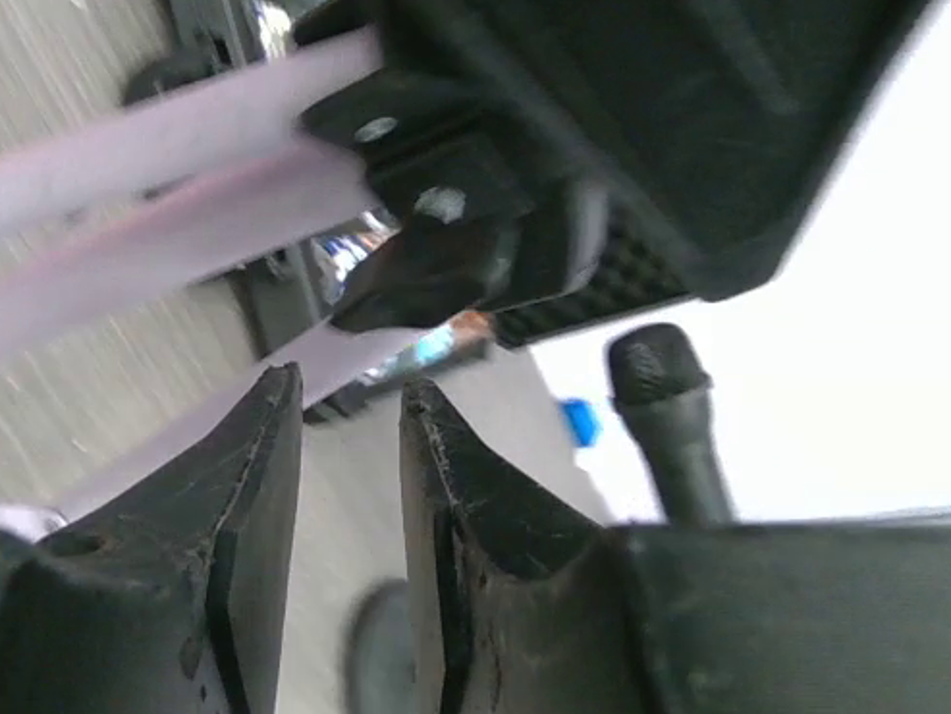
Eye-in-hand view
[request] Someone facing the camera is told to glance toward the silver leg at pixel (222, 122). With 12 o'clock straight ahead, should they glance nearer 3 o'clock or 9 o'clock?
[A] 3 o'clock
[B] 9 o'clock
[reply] [A] 3 o'clock
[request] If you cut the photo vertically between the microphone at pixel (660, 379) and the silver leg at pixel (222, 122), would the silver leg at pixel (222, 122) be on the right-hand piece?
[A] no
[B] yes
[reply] [A] no
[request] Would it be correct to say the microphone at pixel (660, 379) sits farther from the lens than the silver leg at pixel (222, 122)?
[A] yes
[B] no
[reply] [A] yes
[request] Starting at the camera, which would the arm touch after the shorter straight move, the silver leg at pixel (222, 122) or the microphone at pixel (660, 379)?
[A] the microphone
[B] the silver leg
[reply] [B] the silver leg
